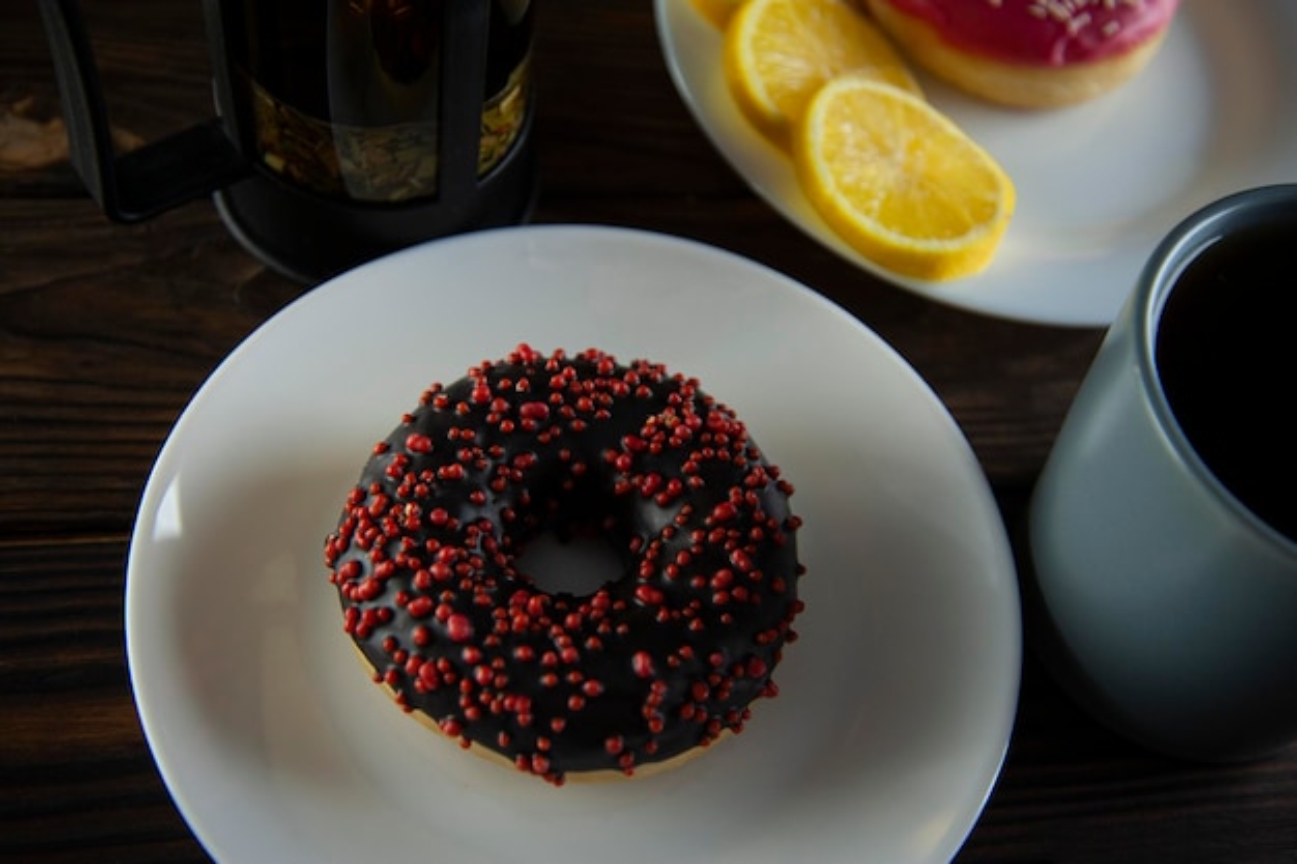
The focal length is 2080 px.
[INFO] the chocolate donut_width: 0.089 metres
